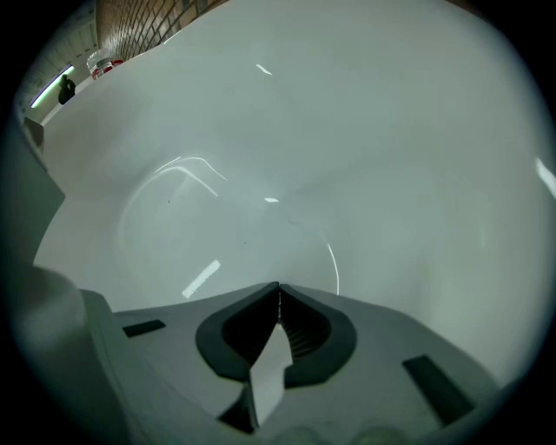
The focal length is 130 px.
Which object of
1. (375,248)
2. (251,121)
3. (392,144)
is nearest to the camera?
(392,144)

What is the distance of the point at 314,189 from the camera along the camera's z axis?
22.5 cm

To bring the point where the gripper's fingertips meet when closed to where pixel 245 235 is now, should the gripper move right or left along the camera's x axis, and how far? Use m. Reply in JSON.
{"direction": "left", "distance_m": 0.069}

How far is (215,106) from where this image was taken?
24.8 cm

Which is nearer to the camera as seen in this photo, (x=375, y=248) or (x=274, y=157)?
(x=375, y=248)

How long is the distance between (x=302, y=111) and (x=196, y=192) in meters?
0.342

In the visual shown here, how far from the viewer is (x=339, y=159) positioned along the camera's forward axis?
0.179 meters

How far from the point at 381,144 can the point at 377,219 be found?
101 millimetres

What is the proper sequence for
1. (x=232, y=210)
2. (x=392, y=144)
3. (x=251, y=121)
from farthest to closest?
(x=232, y=210) → (x=251, y=121) → (x=392, y=144)

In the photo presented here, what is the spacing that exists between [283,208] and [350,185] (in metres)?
0.135

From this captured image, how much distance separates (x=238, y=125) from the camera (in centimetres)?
25.3

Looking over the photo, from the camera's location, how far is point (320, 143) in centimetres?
18.6

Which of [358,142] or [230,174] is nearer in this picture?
[358,142]

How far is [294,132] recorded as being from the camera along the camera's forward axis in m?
0.200

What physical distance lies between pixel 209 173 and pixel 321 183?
314 millimetres

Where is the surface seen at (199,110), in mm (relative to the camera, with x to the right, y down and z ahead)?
(-229, -319, 274)

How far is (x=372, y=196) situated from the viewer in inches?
6.31

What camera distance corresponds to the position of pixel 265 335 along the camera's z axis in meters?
0.087

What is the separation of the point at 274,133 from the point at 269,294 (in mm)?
258

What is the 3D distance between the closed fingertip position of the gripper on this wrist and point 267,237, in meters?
0.167

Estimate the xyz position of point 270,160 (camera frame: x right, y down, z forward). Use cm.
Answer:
(-1.8, -12.8, 25.7)

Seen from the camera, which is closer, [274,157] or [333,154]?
[333,154]

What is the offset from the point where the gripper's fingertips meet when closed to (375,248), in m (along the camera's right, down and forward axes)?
(0.151, -0.014, 0.062)

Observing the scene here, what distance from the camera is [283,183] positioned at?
26.1 cm

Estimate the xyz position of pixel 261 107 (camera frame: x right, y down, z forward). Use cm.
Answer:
(-3.3, -21.9, 20.3)
